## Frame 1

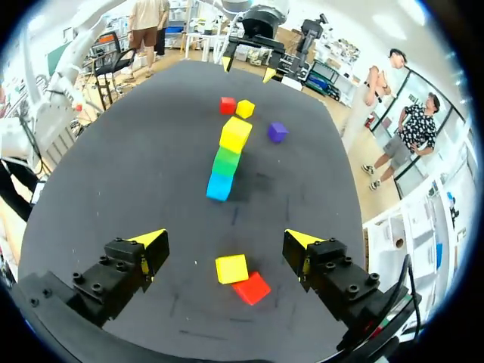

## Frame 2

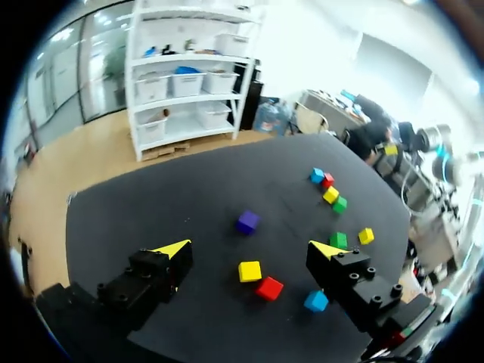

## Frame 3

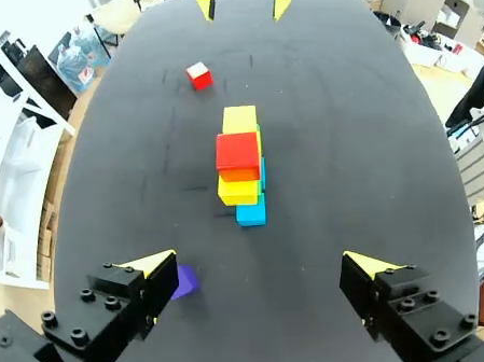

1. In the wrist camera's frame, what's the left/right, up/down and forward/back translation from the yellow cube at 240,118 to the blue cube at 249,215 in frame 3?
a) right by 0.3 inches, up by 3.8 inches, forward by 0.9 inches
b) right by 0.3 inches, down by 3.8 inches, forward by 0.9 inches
b) right by 0.3 inches, down by 3.8 inches, forward by 0.9 inches
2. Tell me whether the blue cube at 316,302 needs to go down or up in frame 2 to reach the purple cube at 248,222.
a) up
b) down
a) up
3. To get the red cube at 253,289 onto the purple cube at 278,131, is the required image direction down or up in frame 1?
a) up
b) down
a) up
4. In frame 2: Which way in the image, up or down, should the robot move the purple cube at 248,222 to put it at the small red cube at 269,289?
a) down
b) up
a) down
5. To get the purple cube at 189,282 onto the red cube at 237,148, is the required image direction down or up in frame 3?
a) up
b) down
a) up
